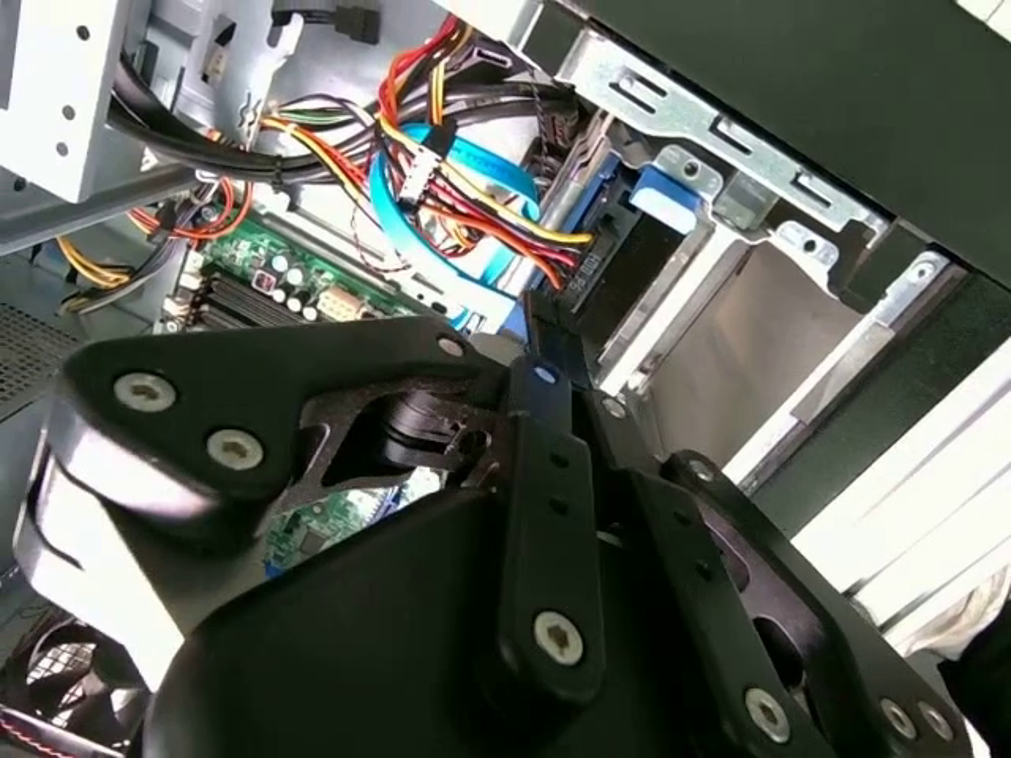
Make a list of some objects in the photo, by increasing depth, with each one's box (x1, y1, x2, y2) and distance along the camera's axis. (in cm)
1. black cable connector: [422, 118, 457, 159]; 14.7 cm
2. black cable bundle: [109, 13, 578, 186]; 20.8 cm
3. black cable connector: [147, 204, 179, 245]; 27.7 cm
4. black computer fan: [0, 621, 150, 747]; 31.8 cm
5. green motherboard: [201, 220, 415, 321]; 32.1 cm
6. green motherboard: [265, 490, 390, 576]; 40.9 cm

